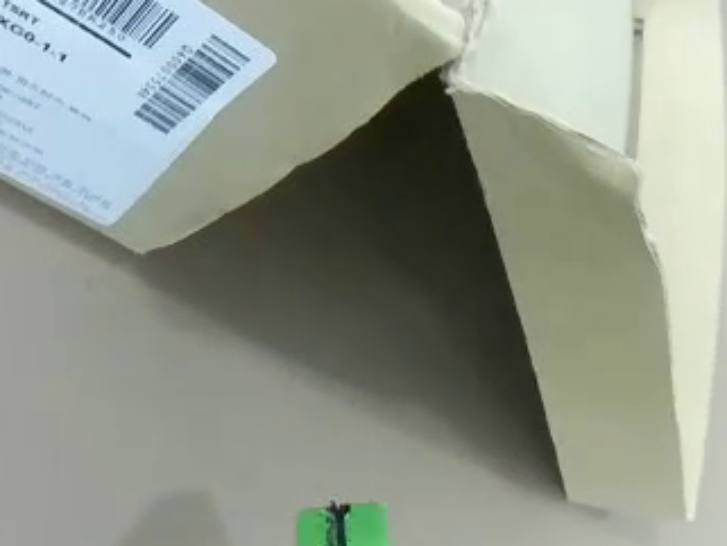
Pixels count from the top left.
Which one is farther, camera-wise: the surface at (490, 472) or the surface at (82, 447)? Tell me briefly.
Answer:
The surface at (490, 472).
